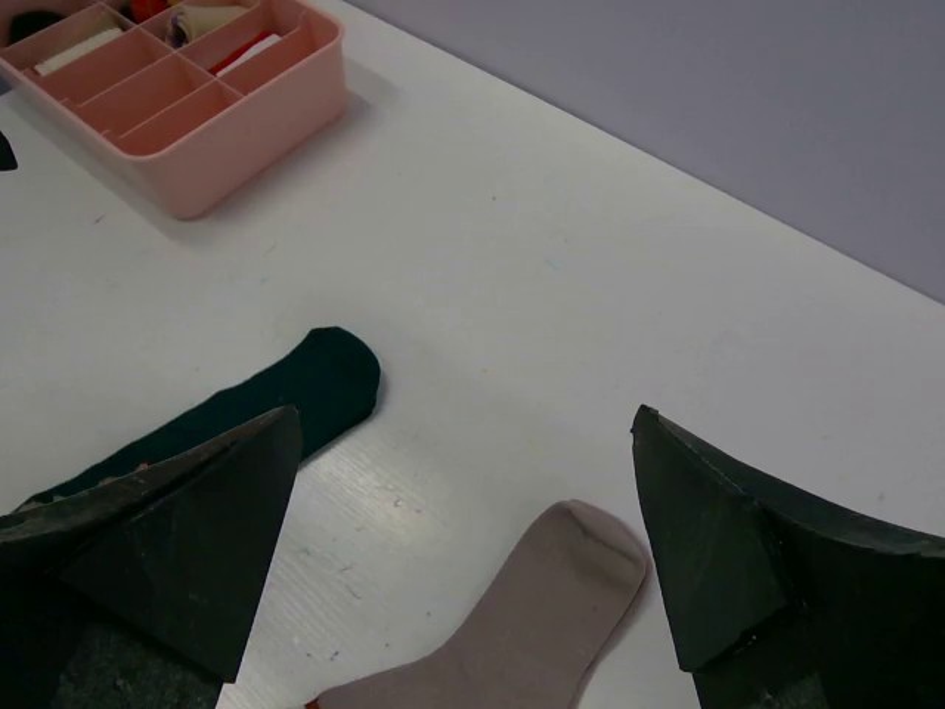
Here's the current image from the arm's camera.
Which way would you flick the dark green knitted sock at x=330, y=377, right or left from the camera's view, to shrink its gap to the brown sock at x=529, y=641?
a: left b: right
b
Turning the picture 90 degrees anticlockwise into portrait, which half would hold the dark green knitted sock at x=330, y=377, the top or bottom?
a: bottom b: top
a
